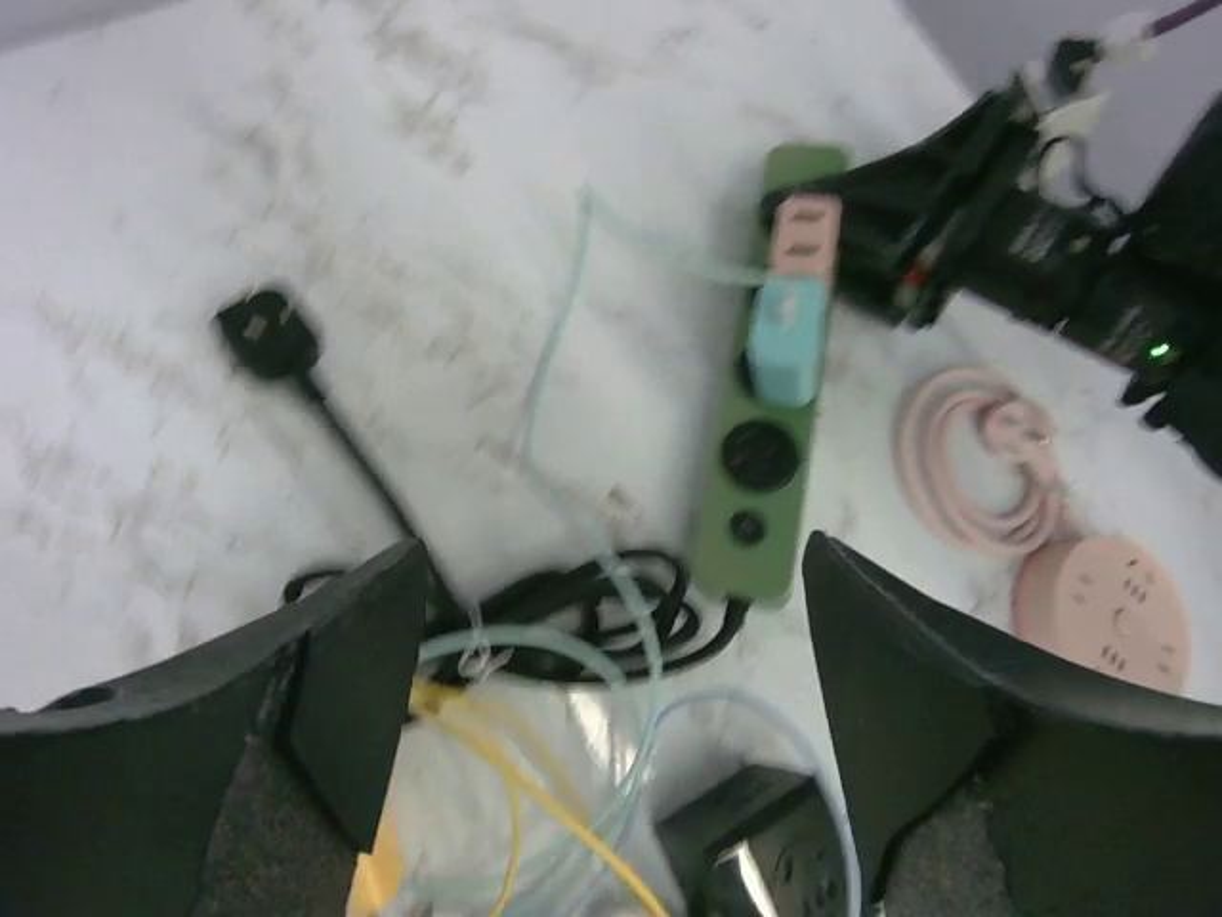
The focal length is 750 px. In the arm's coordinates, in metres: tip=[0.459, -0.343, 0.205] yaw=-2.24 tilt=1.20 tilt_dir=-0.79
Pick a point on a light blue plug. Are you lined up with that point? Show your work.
Light blue plug: at (783, 337)
Where the gripper would land if lowered vertically: (490, 626)
Offset right in the picture ≈ 0.108 m
Offset up in the picture ≈ 0.116 m
Picture right, in the arm's axes = (cos(yaw), sin(yaw)) = (cos(-2.24), sin(-2.24)) = (-0.620, -0.784)
Picture up, in the arm's axes = (-sin(yaw), cos(yaw)) = (0.784, -0.620)
Move = offset right × picture right + offset up × picture up = 0.108 × (-0.620, -0.784) + 0.116 × (0.784, -0.620) = (0.024, -0.157) m
Goal = tip + move = (0.459, -0.343) + (0.024, -0.157) = (0.483, -0.500) m
Length of the move = √(0.024² + (-0.157)²) = 0.159 m
Lined up (within 0.02 m)? 0.159 ≥ 0.02, so no
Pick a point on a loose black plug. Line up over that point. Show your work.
Loose black plug: at (264, 329)
Where the gripper would land if lowered vertically: (490, 626)
Offset right in the picture ≈ -0.099 m
Offset up in the picture ≈ 0.118 m
Picture right, in the arm's axes = (cos(yaw), sin(yaw)) = (cos(-2.24), sin(-2.24)) = (-0.620, -0.784)
Picture up, in the arm's axes = (-sin(yaw), cos(yaw)) = (0.784, -0.620)
Move = offset right × picture right + offset up × picture up = -0.099 × (-0.620, -0.784) + 0.118 × (0.784, -0.620) = (0.154, 0.004) m
Goal = tip + move = (0.459, -0.343) + (0.154, 0.004) = (0.613, -0.339) m
Length of the move = √(0.154² + 0.004²) = 0.154 m
Already lined up (within 0.02 m)? 0.154 ≥ 0.02, so no
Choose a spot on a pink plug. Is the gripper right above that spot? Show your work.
Pink plug: at (808, 230)
Where the gripper would land if lowered vertically: (490, 626)
Offset right in the picture ≈ 0.124 m
Offset up in the picture ≈ 0.171 m
Picture right, in the arm's axes = (cos(yaw), sin(yaw)) = (cos(-2.24), sin(-2.24)) = (-0.620, -0.784)
Picture up, in the arm's axes = (-sin(yaw), cos(yaw)) = (0.784, -0.620)
Move = offset right × picture right + offset up × picture up = 0.124 × (-0.620, -0.784) + 0.171 × (0.784, -0.620) = (0.057, -0.203) m
Goal = tip + move = (0.459, -0.343) + (0.057, -0.203) = (0.516, -0.546) m
Length of the move = √(0.057² + (-0.203)²) = 0.211 m
Lined up (within 0.02 m)? 0.211 ≥ 0.02, so no
